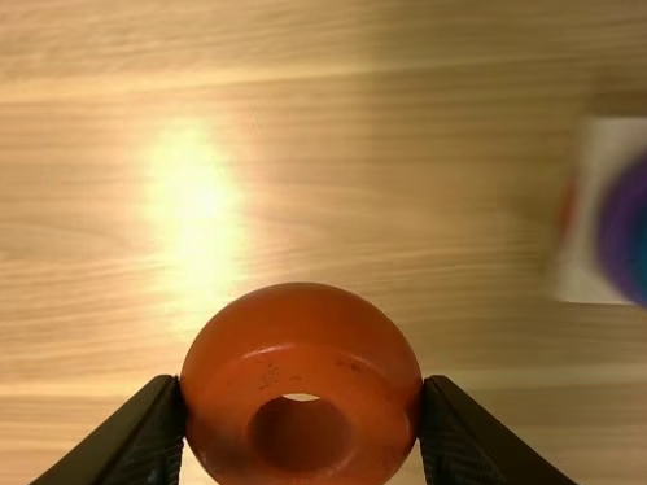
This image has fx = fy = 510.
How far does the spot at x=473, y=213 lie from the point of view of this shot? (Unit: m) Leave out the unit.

0.244

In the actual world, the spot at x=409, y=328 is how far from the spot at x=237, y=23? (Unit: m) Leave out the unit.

0.169

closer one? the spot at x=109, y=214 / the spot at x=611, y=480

spot at x=109, y=214

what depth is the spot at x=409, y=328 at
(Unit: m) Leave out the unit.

0.267

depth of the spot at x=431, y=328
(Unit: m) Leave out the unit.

0.267

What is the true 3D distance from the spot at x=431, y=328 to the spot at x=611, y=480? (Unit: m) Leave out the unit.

0.150

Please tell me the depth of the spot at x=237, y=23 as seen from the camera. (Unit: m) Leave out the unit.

0.213

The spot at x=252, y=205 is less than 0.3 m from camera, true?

Yes.

